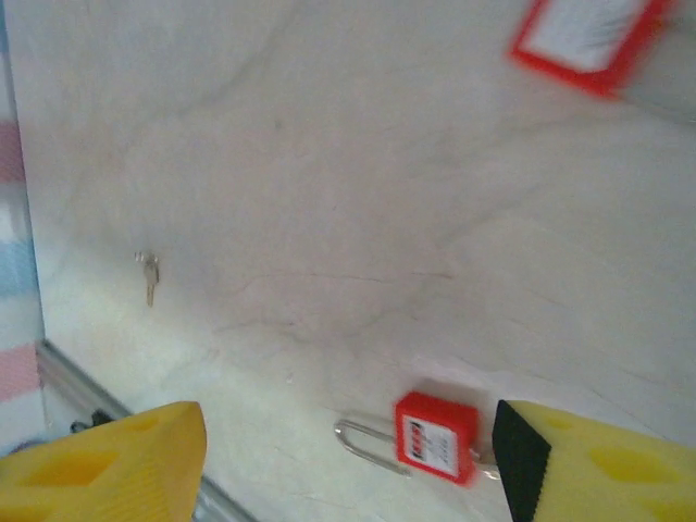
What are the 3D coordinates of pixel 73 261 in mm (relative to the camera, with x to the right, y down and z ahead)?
(-344, -1, 541)

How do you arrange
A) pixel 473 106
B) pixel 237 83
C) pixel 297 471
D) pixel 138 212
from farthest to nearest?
pixel 138 212 > pixel 297 471 > pixel 237 83 > pixel 473 106

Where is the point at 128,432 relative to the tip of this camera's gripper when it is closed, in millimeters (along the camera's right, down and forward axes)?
(-40, -5, -17)

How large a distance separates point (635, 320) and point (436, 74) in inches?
5.85

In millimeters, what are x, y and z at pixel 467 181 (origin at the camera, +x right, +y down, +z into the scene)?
(64, -42, 218)

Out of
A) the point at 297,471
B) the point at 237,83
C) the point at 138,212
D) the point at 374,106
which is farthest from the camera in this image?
the point at 138,212

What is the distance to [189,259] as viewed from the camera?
382 mm

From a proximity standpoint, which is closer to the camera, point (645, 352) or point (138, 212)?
point (645, 352)

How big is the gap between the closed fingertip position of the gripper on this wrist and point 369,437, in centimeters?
21.7

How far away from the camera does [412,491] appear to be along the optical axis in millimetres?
278

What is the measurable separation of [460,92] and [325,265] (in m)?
0.134

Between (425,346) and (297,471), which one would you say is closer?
(425,346)

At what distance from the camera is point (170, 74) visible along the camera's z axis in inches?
13.73

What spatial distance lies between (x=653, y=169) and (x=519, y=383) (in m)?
0.118

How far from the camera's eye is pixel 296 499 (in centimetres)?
35.4

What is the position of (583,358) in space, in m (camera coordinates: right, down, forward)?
(0.114, 0.045, 0.201)

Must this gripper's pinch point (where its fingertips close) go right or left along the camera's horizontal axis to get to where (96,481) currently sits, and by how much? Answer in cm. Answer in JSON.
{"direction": "left", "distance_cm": 3.7}

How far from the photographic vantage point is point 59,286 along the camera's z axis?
58.8 centimetres

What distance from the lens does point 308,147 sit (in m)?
0.277

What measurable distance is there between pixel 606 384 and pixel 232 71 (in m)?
0.300

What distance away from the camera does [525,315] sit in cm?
21.3

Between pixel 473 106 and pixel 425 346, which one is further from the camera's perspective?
pixel 425 346

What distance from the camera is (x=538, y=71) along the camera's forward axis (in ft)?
0.620

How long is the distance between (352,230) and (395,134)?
0.208 ft

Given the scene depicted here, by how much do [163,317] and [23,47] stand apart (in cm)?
38.4

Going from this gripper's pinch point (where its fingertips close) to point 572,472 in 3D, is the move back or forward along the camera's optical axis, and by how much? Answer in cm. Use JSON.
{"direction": "back", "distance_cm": 3.0}

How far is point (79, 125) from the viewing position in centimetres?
46.1
